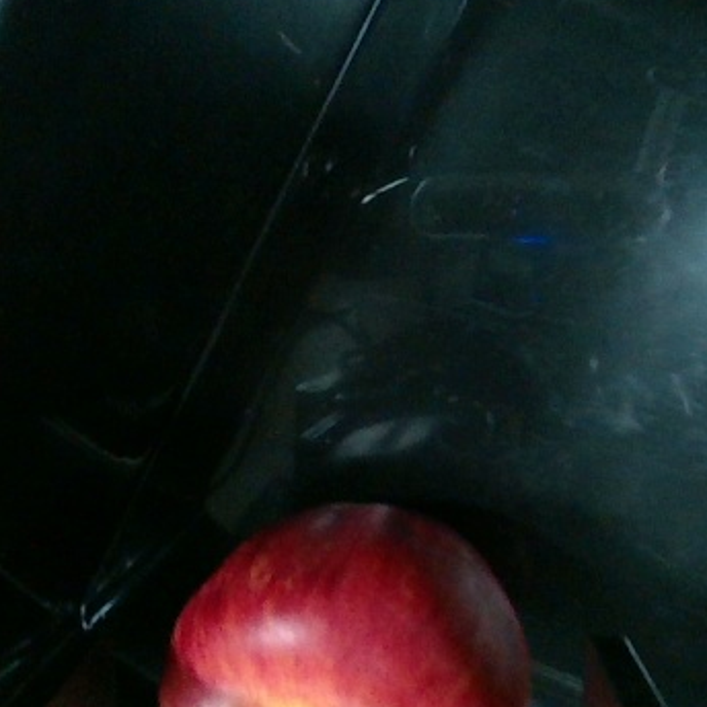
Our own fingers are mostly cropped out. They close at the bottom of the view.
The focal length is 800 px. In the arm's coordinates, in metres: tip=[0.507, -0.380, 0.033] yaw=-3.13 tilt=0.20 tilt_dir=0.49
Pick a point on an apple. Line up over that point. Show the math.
Apple: pixel (346, 681)
Where the gripper would land: (349, 677)
Gap right in the picture ≈ 0.007 m
Gap up in the picture ≈ 0.018 m
Picture right, in the arm's axes = (cos(yaw), sin(yaw)) = (cos(-3.13), sin(-3.13)) = (-1.000, -0.012)
Picture up, in the arm's axes = (-sin(yaw), cos(yaw)) = (0.012, -1.000)
Move = gap right × picture right + gap up × picture up = 0.007 × (-1.000, -0.012) + 0.018 × (0.012, -1.000) = (-0.007, -0.018) m
Target = tip + move = (0.507, -0.380) + (-0.007, -0.018) = (0.500, -0.398) m
Distance to move = √((-0.007)² + (-0.018)²) = 0.019 m
Already lined up (within 0.02 m)? 0.019 < 0.02, so yes
